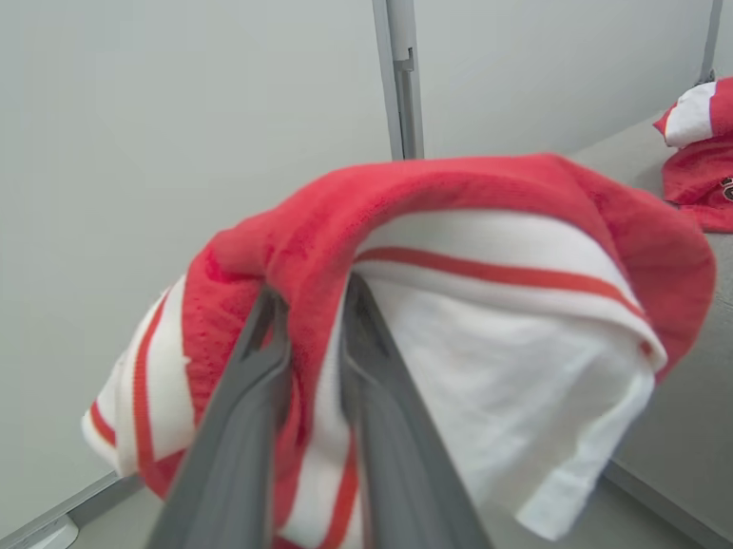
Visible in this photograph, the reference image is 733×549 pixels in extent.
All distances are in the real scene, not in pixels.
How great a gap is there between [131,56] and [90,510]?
2.197 ft

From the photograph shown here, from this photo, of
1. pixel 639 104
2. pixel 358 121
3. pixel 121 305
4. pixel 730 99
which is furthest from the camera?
pixel 639 104

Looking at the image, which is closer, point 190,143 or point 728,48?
point 190,143

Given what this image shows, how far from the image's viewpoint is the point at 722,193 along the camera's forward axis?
1.456 ft

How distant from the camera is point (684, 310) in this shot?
150 mm

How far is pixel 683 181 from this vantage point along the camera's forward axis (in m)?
0.466

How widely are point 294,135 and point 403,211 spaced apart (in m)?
0.608

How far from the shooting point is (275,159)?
65.3cm

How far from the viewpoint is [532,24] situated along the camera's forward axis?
0.877 metres

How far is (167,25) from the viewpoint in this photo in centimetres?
50.6

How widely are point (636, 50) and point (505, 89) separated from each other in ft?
1.544

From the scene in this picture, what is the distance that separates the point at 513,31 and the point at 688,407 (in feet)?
2.315

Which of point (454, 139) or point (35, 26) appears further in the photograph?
point (454, 139)

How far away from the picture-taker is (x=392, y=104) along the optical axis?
2.459 feet

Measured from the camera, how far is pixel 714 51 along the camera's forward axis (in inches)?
52.16

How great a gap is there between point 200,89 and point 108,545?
2.131 ft

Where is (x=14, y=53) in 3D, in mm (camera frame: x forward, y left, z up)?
(428, 355, 224)

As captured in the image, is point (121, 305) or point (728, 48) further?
point (728, 48)

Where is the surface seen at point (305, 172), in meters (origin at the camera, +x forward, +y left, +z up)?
(0.691, 0.091, 0.154)

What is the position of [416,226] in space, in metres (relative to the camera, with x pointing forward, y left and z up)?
(0.095, -0.010, 0.010)

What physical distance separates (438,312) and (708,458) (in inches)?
18.09

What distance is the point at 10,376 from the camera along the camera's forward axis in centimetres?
53.4

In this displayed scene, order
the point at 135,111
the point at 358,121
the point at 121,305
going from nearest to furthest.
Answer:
1. the point at 135,111
2. the point at 121,305
3. the point at 358,121
